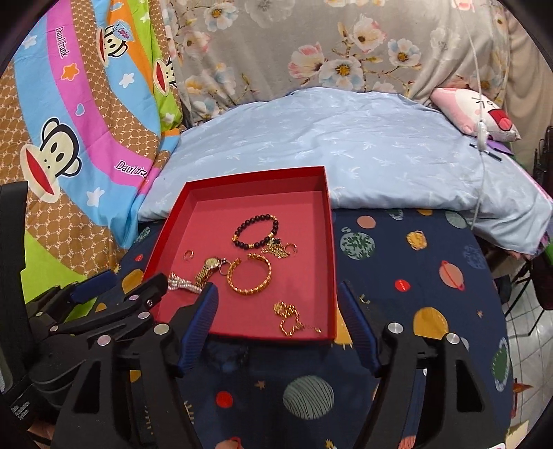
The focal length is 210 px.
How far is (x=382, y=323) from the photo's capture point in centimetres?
7.6

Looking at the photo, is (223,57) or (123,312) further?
(223,57)

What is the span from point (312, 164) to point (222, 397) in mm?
417

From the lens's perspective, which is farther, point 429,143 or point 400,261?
point 429,143

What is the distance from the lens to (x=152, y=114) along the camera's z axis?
57.7 centimetres

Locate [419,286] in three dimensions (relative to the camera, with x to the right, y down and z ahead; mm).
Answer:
(179, 69, 222)

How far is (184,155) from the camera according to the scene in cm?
60.3

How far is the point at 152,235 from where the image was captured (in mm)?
398

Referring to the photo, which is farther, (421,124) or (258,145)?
(421,124)

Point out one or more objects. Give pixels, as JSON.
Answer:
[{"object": "pearl strand", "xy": [183, 284]}, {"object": "small ring", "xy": [187, 255]}, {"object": "gold chain", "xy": [294, 319]}, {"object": "red tray", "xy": [328, 242]}, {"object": "gold bangle", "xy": [250, 277]}, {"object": "black bead bracelet", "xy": [255, 231]}]

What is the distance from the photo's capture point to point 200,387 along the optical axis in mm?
179

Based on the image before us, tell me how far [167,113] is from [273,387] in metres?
0.99

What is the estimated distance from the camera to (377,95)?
0.78 metres

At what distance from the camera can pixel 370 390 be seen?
152 mm

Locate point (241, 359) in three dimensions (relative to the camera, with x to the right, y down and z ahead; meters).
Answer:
(-0.039, 0.136, 0.200)

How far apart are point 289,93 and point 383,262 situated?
0.97m

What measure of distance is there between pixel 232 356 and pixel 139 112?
30.02 inches

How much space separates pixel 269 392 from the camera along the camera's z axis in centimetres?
17.0
